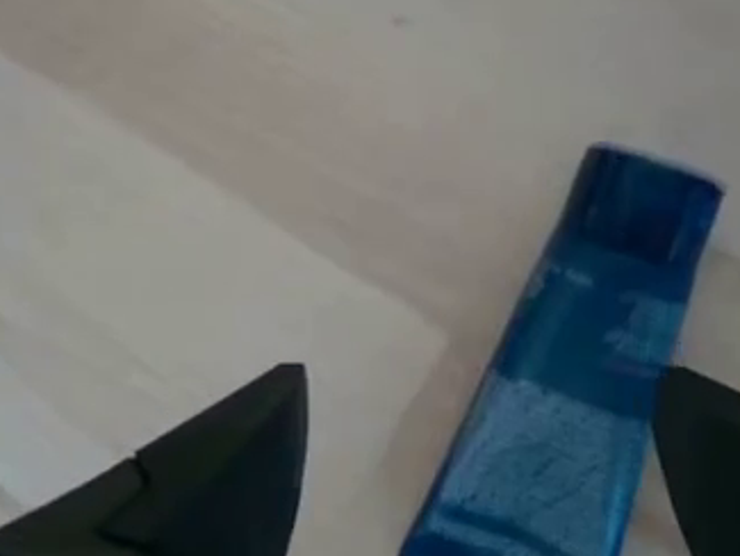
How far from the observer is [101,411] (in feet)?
0.611

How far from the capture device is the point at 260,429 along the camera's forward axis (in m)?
0.083

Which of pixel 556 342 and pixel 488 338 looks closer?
pixel 556 342

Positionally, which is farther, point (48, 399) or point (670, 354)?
point (48, 399)

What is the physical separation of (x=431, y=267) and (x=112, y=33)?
10.0 cm

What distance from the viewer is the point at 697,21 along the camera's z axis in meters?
0.158

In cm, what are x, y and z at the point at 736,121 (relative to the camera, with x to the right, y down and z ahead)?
(8.0, -3.4, 15.6)

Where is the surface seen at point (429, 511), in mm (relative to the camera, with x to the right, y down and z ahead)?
(13, 51, 162)

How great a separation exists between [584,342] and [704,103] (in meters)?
0.063

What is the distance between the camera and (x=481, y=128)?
0.551 feet

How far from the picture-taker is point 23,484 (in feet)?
0.625

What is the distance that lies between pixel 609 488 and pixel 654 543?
0.023 metres

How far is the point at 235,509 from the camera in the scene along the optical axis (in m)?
0.077

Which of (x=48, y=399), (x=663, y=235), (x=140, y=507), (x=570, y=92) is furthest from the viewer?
(x=48, y=399)

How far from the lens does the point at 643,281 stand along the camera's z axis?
0.137 meters

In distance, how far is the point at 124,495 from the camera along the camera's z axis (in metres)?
0.068

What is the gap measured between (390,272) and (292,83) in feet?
0.169

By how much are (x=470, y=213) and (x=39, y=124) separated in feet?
0.368

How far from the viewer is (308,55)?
0.583 ft

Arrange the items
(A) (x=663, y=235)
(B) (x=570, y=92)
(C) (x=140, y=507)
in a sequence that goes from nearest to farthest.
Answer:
(C) (x=140, y=507) < (A) (x=663, y=235) < (B) (x=570, y=92)

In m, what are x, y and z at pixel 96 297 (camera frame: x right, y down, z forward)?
(-0.067, 0.005, 0.188)

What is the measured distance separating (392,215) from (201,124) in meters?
0.053
